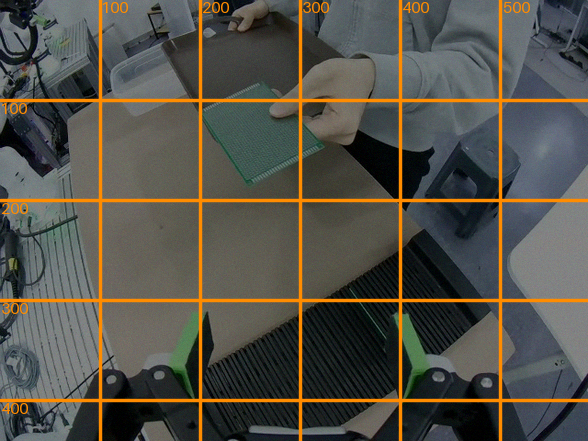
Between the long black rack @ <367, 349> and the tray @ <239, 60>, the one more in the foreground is the long black rack.
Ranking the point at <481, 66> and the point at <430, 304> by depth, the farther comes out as the point at <430, 304>.
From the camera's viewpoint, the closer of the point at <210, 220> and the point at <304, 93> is the point at <304, 93>.
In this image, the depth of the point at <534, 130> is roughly 1807 millimetres.
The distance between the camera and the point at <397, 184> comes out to 736 millimetres.
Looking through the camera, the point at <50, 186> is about 861 millimetres away.
